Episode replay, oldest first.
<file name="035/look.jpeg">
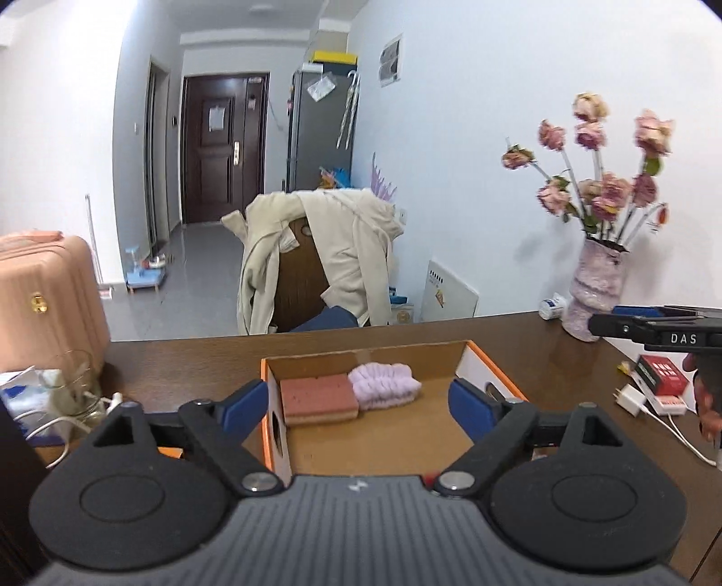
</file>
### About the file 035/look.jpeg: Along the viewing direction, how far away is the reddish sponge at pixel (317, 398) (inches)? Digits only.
17.1

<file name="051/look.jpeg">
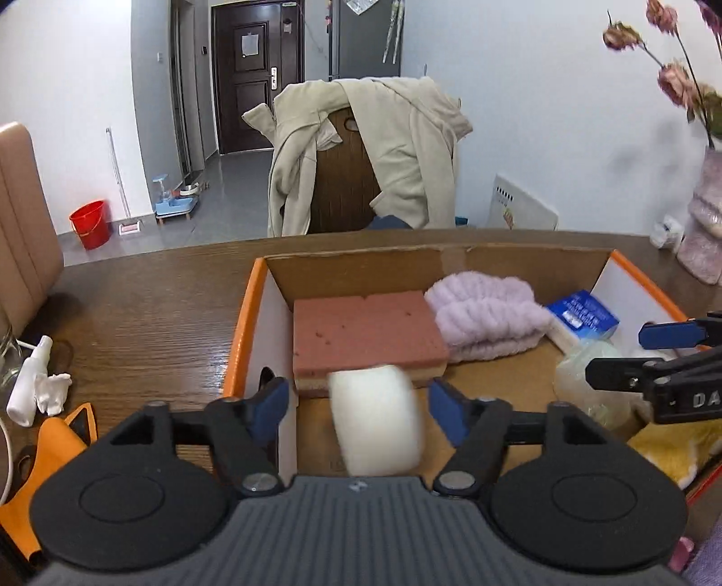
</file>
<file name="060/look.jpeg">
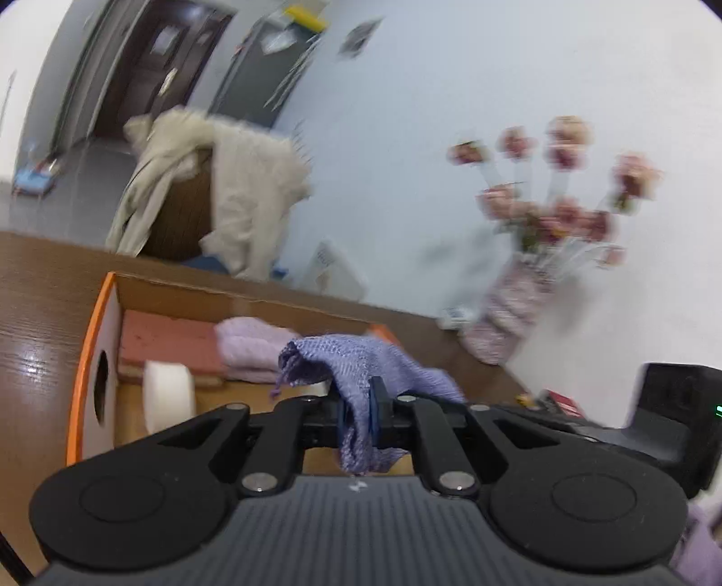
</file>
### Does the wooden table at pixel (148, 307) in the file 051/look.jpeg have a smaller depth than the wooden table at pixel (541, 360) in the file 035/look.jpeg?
yep

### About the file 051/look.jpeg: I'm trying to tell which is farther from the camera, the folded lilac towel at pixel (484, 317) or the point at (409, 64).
point at (409, 64)

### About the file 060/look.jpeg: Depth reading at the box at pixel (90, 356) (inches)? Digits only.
6.8

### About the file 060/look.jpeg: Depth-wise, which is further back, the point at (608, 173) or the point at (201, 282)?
point at (608, 173)

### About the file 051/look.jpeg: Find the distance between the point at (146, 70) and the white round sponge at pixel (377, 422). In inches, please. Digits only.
112.6

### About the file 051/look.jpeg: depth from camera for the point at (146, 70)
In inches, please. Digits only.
66.5

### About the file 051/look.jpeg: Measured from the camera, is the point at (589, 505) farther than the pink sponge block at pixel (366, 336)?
nope

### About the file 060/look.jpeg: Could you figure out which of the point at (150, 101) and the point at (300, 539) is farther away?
point at (150, 101)

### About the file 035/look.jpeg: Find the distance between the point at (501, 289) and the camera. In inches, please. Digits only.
44.7

